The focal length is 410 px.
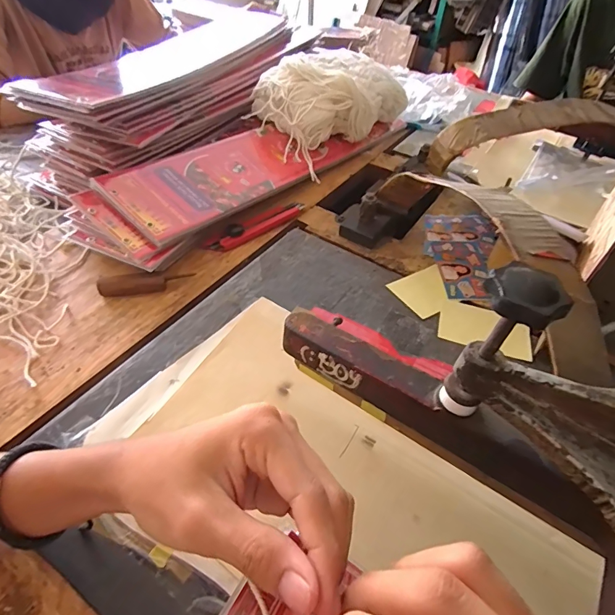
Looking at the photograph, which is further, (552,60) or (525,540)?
(552,60)

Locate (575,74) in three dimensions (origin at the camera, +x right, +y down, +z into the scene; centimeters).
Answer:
(66.6, -57.9, 102.8)

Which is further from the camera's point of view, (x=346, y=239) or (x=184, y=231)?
(x=346, y=239)

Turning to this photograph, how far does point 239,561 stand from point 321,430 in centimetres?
17.5

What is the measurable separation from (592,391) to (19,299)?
18.57 inches

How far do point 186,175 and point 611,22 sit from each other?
1080mm

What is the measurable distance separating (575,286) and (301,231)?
0.315 metres

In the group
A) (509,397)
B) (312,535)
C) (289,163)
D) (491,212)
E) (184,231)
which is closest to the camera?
(312,535)

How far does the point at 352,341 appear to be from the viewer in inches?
11.35

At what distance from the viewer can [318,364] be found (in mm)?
297

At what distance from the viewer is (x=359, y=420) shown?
1.103 ft

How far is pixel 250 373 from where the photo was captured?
36.4 cm

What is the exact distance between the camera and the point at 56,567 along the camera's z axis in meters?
0.261

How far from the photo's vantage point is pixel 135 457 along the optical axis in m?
0.205

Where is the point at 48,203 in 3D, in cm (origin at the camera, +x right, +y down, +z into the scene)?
(-32.9, -13.2, 52.6)

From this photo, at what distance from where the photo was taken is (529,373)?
21.2 cm

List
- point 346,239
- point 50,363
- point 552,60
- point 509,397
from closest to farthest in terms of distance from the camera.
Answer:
1. point 509,397
2. point 50,363
3. point 346,239
4. point 552,60

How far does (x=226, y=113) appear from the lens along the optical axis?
1.998ft

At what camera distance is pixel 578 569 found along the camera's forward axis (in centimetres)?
26.5

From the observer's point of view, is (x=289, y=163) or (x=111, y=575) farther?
(x=289, y=163)

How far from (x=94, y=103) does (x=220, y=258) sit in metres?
0.198

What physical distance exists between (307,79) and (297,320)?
42.2 centimetres

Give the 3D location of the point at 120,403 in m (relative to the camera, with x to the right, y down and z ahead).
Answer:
(-0.153, 0.079, 0.339)
